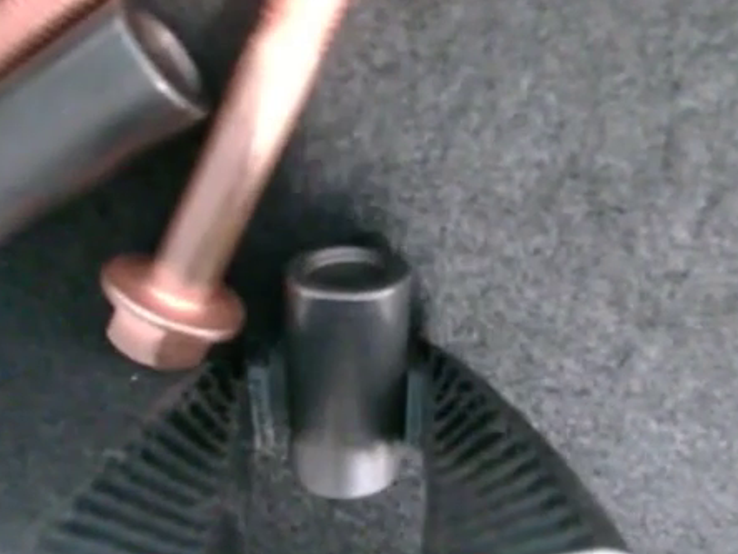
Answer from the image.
<question>Determine whether the bolt at (x=255, y=130) is located at a distance greater than 8 inches from the camera.</question>
<answer>No.</answer>
<question>What depth would a depth sensor at the camera report for the spot at (x=42, y=57) (inches)?</question>
<answer>4.1 inches.</answer>
<question>Which of the spot at (x=574, y=45) and the spot at (x=68, y=281) is the camera farther from?</question>
<answer>The spot at (x=68, y=281).</answer>
<question>What's the length of the vector from the spot at (x=60, y=212) to the spot at (x=235, y=245) (inches)?</question>
<answer>1.2 inches.</answer>
<question>What is the depth value of the spot at (x=60, y=212) (inches)?</question>
<answer>4.8 inches.</answer>
<question>Please tell me the depth of the spot at (x=371, y=193) as seen from the camera. Use inches.</question>
<answer>4.7 inches.</answer>
